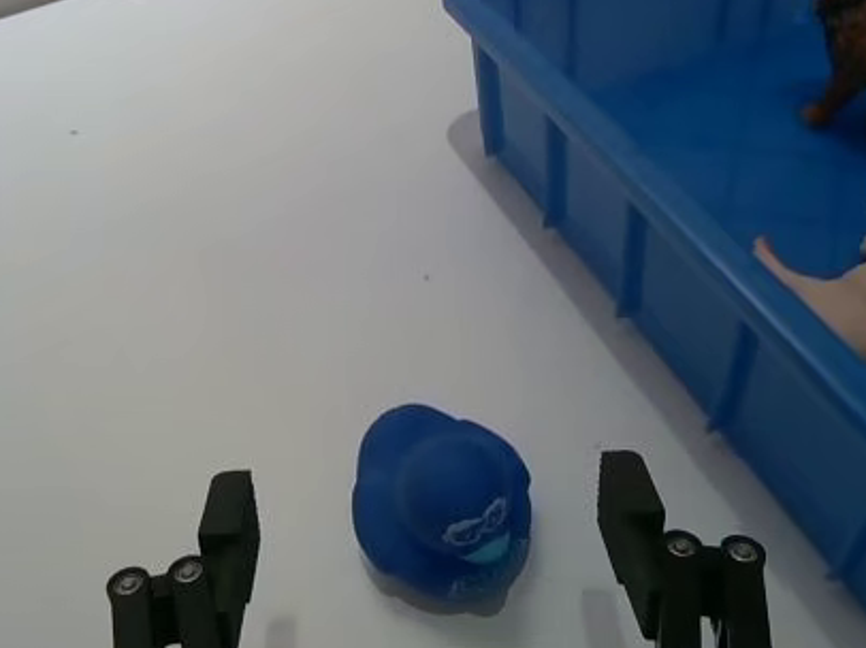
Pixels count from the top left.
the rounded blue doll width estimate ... 4.5 centimetres.
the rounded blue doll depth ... 19.0 centimetres.
